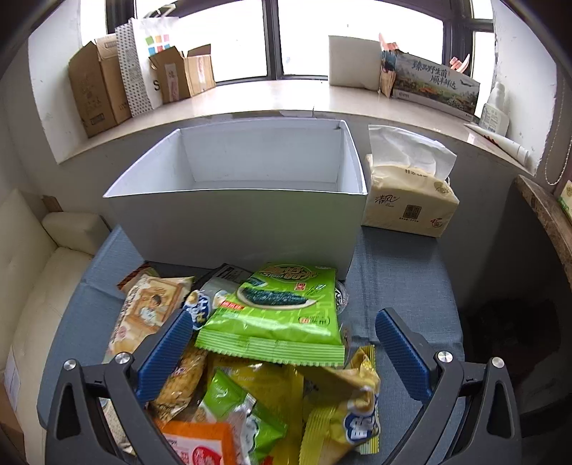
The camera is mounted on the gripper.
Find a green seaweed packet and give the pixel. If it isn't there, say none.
column 282, row 311
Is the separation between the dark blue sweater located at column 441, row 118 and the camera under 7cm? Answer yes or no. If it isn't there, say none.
none
